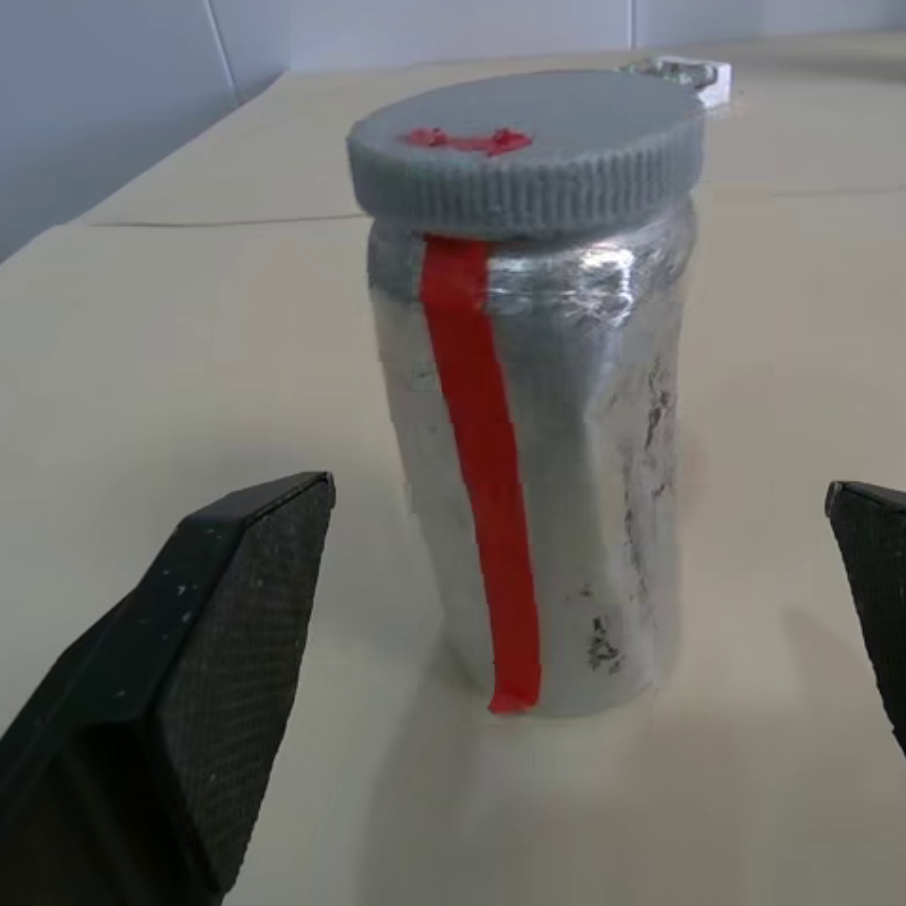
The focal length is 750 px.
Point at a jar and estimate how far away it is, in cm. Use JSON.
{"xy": [529, 397], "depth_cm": 9.9}
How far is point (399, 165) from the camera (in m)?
0.09
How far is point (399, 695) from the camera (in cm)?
14.8
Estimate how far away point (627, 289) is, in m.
0.10
